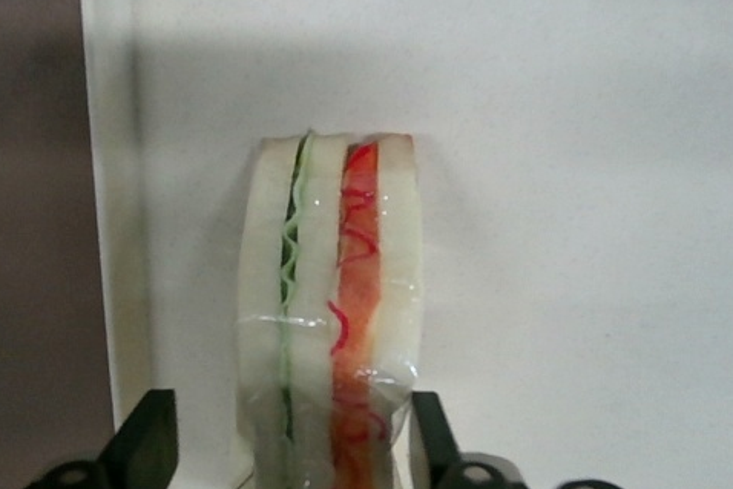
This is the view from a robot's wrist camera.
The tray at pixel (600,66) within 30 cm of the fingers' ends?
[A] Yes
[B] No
A

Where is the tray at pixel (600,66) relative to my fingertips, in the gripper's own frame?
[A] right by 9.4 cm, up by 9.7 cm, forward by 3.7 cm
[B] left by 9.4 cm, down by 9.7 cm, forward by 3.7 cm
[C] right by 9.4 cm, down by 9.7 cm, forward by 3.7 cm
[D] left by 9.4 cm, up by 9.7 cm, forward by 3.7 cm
A

